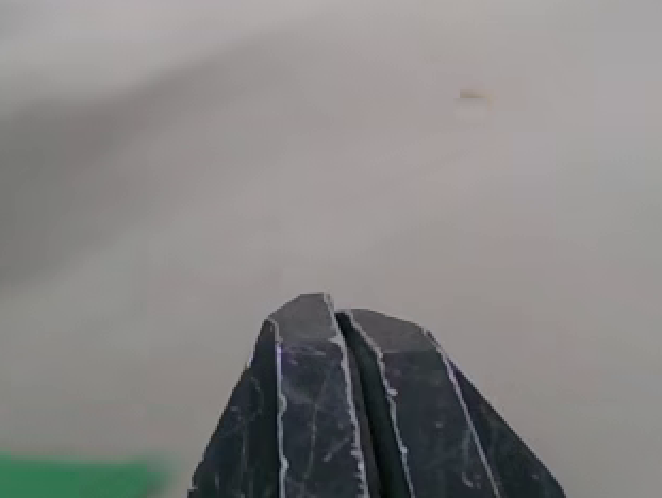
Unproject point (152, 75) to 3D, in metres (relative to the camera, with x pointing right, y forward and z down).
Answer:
(-0.041, 0.187, -0.040)

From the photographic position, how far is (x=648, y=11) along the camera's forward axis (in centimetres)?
20.7

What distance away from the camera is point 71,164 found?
16.6 cm

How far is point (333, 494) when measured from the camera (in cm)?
6.3

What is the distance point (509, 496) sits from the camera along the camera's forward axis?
2.58 inches

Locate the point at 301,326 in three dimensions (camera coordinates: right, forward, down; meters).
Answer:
(-0.003, 0.082, 0.008)

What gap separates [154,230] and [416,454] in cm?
9.8

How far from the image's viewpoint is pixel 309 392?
2.82 inches

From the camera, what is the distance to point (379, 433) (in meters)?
0.07

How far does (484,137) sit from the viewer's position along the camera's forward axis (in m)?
0.17

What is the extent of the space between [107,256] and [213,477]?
9.0 cm

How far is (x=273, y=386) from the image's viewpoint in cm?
7.2

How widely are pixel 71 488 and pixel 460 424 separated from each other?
6.9 cm

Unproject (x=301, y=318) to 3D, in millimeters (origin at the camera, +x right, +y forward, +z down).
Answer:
(-3, 85, 7)

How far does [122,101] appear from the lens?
180mm
